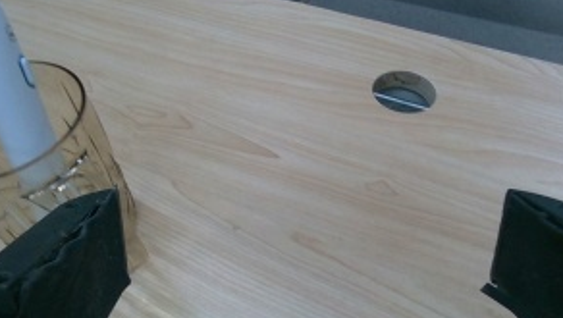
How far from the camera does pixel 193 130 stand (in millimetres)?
315

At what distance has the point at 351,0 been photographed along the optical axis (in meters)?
1.478

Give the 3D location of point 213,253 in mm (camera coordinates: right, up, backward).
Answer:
(-42, -57, -250)

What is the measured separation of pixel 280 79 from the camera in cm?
35.0

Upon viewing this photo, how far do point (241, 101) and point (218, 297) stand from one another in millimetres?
160

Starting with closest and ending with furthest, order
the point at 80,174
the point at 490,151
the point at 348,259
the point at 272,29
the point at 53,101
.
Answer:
the point at 80,174 < the point at 53,101 < the point at 348,259 < the point at 490,151 < the point at 272,29

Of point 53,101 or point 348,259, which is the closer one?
point 53,101

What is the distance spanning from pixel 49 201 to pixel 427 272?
201 mm

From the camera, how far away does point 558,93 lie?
0.335m

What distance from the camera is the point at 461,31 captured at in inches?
53.37

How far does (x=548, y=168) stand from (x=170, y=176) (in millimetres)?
258

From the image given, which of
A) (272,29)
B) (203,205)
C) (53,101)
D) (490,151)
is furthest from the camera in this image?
(272,29)

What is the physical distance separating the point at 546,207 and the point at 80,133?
0.176m

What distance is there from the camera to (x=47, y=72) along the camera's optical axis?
0.210m

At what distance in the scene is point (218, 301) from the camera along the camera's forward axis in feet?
0.759

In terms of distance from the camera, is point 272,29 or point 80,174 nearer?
point 80,174

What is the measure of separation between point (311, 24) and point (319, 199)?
0.649 feet

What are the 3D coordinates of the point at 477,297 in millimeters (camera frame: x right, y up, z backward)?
(109, -77, -231)

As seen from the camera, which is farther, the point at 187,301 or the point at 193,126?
the point at 193,126

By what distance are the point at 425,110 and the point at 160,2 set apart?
11.03 inches

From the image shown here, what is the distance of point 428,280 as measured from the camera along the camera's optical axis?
0.238m

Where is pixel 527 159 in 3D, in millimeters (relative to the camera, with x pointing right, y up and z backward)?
(170, 0, -293)

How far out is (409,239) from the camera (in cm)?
25.4
